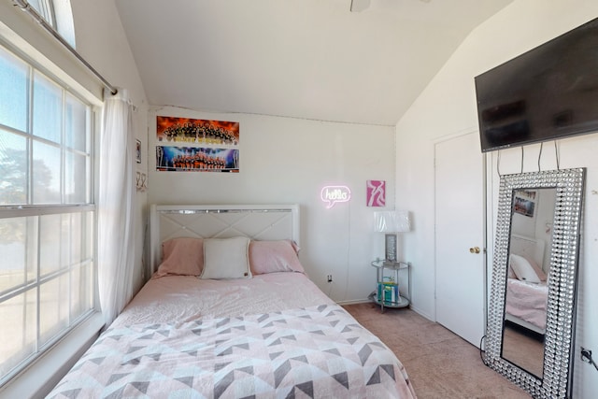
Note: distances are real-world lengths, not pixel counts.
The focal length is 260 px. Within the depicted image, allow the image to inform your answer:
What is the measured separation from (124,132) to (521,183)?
9.62 feet

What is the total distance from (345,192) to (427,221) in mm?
1026

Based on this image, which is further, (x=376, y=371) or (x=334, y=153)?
(x=334, y=153)

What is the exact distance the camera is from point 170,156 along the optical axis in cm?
289

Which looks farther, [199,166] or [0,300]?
[199,166]

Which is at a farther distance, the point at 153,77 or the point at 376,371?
the point at 153,77

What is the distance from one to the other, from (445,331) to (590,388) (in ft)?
3.77

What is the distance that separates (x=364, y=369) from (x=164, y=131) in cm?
288

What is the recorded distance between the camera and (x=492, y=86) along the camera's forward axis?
207cm

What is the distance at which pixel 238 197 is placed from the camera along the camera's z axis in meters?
3.09

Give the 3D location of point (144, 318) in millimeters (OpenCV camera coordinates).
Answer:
(-971, 745, 1659)

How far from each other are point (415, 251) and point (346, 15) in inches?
105

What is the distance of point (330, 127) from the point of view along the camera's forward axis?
11.2ft

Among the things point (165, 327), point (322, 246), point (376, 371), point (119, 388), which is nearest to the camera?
point (119, 388)

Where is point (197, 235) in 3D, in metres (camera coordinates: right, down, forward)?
(-1.10, 0.38, 2.86)

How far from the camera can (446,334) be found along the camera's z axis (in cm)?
268

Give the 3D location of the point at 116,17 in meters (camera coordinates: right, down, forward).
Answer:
(-1.40, -1.40, 2.03)

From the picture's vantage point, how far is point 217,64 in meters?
2.56

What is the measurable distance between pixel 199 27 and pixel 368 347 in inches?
104

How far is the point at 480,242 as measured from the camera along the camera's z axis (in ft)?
7.95

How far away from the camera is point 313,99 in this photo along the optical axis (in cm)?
307

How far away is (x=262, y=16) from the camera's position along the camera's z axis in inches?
87.6

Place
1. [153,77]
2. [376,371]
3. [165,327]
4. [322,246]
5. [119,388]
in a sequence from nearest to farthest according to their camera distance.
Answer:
[119,388], [376,371], [165,327], [153,77], [322,246]
